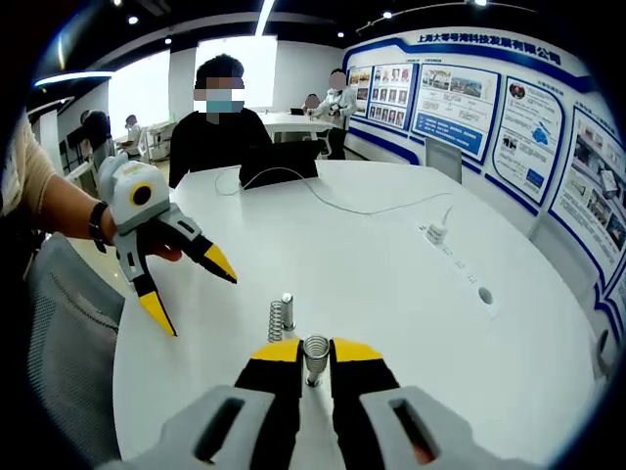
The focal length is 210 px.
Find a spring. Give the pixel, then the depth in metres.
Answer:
[315, 351], 0.114 metres

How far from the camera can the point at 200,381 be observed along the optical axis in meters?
0.156

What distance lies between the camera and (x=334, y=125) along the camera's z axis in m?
1.995

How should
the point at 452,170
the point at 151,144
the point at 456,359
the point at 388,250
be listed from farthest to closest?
the point at 151,144 > the point at 452,170 > the point at 388,250 > the point at 456,359

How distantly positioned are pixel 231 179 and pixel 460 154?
163.6cm

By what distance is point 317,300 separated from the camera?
26.4 cm

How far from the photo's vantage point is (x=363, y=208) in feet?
1.557

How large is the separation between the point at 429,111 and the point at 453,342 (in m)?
2.708

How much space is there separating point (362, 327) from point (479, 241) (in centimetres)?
43.2

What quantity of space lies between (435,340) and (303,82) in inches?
189.59

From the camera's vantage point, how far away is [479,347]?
0.657 feet

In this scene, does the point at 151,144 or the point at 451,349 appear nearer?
the point at 451,349

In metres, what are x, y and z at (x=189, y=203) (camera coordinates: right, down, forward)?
(-0.319, -0.097, 0.441)

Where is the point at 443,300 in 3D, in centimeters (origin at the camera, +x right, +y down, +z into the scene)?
(20.0, 9.2, 27.2)

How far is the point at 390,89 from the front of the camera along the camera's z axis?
2387 mm

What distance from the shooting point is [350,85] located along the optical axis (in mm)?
3359

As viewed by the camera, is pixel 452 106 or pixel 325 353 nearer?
pixel 325 353

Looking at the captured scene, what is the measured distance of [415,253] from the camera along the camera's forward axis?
360 millimetres
